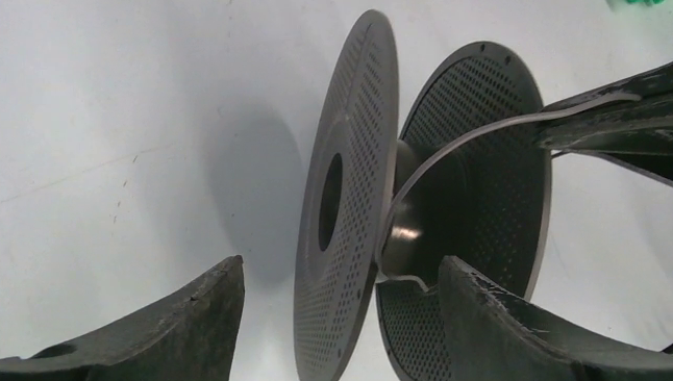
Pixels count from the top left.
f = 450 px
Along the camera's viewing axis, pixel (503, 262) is eighteen centimetres out.
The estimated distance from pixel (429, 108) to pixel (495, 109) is seven centimetres.
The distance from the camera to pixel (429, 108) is twenty-seven centimetres.
